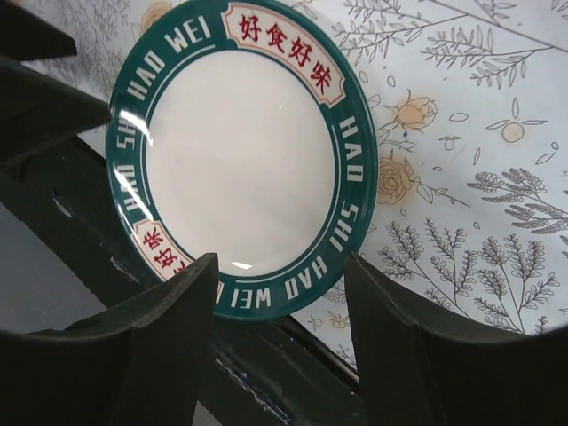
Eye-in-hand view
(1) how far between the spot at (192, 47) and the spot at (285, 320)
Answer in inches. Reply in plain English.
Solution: Roughly 8 inches.
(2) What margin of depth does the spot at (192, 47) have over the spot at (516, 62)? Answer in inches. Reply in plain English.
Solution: Roughly 2 inches farther from the camera.
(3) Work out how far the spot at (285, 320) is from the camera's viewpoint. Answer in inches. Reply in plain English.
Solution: It's 10 inches away.
